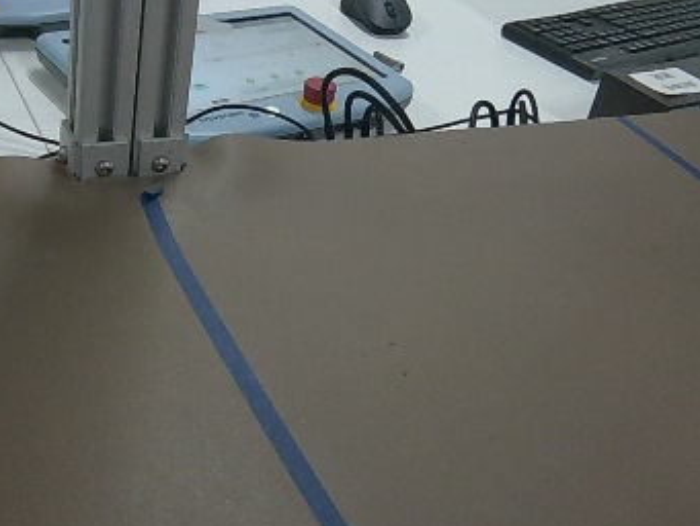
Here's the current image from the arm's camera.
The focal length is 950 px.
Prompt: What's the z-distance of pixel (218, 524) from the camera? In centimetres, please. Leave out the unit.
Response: 35.7

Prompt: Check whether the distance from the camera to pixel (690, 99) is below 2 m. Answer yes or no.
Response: yes

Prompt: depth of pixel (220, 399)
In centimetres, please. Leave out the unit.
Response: 41.1

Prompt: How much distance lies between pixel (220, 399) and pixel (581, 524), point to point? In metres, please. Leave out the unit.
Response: 0.157

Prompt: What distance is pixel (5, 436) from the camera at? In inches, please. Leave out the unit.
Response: 14.6

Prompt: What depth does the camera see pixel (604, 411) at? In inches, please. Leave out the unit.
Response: 17.9

